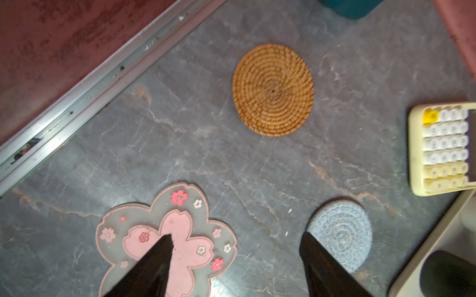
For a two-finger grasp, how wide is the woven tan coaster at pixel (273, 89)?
Best guess: 108mm.
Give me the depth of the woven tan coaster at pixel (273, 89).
Depth: 211mm.
